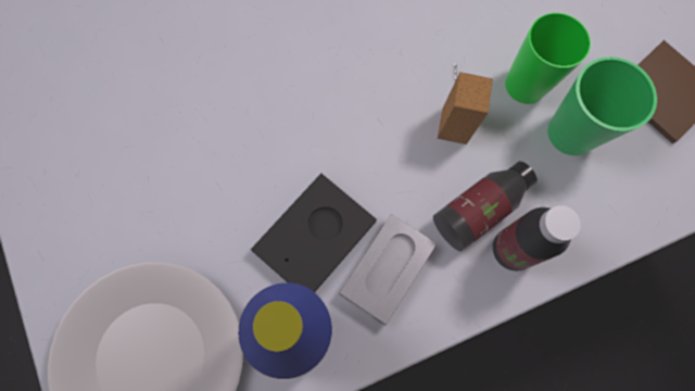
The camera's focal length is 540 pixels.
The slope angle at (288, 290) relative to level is 64°.
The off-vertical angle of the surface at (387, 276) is 90°.
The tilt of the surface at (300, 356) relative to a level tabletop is 64°.
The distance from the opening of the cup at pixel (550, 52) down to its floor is 9 cm.
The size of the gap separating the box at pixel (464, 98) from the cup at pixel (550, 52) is 5 cm.
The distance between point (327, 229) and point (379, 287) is 8 cm.
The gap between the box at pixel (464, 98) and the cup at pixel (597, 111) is 8 cm.
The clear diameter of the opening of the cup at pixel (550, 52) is 6 cm.
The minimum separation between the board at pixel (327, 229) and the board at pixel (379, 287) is 1 cm.
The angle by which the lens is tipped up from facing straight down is 16°.
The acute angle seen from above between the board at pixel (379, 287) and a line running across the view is 57°.
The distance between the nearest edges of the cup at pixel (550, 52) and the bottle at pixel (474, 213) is 8 cm.
